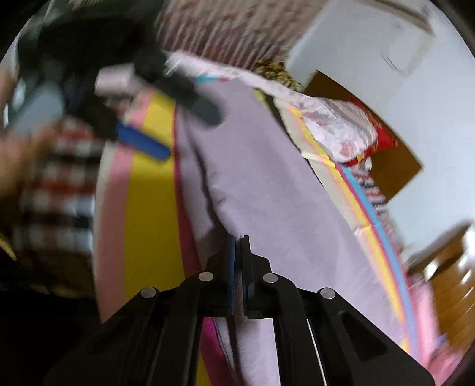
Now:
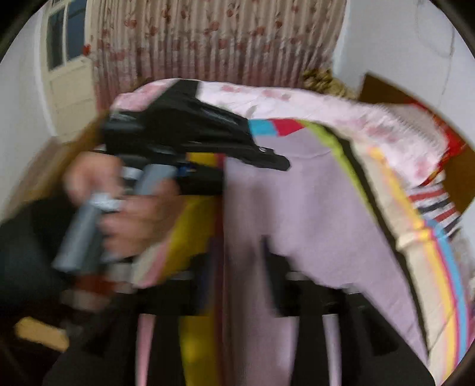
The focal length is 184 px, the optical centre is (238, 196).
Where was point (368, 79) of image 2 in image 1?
[317, 77]
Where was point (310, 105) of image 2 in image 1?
[254, 84]
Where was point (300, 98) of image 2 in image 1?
[247, 77]
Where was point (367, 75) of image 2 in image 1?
[317, 73]
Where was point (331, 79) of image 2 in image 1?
[281, 70]
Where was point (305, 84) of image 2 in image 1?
[257, 70]
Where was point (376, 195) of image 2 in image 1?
[291, 127]
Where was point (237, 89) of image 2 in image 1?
[196, 59]
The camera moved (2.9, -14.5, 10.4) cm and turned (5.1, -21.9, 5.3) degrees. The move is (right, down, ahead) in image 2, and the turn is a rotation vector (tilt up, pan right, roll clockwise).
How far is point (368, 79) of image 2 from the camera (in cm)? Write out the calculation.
Same point in image 1: (317, 77)
Lens distortion: too large to triangulate
Depth ~ 116.9 cm
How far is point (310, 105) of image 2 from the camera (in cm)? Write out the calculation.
Same point in image 1: (254, 84)
Lens distortion: too large to triangulate
Depth ~ 83.3 cm
